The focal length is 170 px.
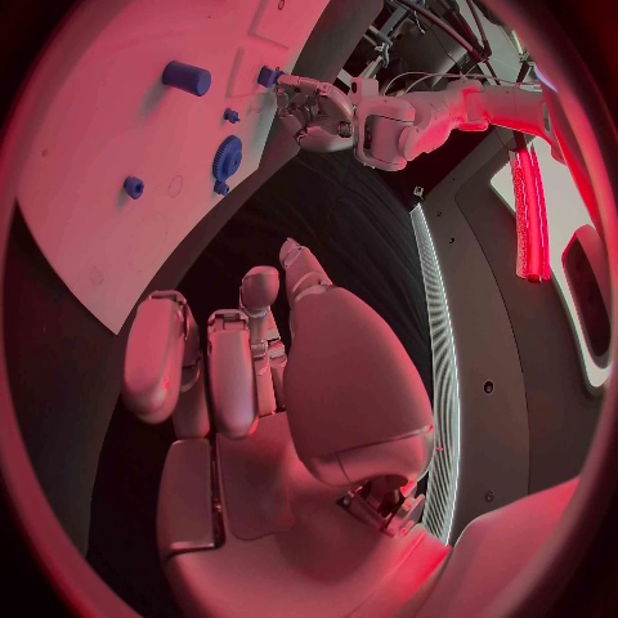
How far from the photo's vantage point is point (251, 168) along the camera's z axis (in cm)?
33.8

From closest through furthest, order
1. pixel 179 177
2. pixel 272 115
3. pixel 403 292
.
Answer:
pixel 179 177 < pixel 272 115 < pixel 403 292

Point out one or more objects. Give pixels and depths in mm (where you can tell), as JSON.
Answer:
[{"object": "disc", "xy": [227, 157], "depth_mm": 207}, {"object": "peg", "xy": [186, 77]}]

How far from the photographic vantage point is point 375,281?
126.6 centimetres

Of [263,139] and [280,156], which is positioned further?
[280,156]

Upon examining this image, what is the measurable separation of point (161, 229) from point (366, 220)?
64.84 inches

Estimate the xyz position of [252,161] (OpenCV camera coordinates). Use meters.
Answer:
(-0.114, -0.261, 0.323)

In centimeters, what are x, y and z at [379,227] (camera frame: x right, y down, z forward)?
(77.6, -67.3, 162.1)

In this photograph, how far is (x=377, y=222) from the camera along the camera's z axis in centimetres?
164.3

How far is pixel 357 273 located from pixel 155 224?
1.16 m

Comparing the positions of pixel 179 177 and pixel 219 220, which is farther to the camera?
pixel 219 220

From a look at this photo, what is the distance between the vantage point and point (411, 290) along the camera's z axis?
5.369 ft

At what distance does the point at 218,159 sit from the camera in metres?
0.20

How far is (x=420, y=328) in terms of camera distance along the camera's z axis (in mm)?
1511

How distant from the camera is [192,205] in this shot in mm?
209

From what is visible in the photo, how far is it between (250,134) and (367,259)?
1214mm

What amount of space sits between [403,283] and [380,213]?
2.386ft

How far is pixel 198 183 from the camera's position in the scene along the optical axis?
195mm
